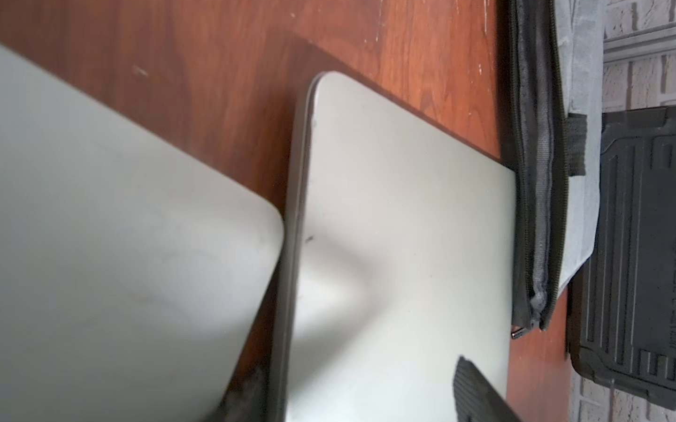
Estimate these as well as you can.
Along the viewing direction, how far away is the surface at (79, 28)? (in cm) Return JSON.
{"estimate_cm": 7}

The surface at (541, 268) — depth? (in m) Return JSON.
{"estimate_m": 0.22}

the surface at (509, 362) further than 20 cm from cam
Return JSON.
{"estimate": true}

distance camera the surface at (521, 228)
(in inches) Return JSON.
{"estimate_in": 9}

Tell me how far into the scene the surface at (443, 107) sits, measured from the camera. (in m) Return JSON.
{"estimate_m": 0.17}

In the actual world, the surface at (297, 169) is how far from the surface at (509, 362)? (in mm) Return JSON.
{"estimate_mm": 262}

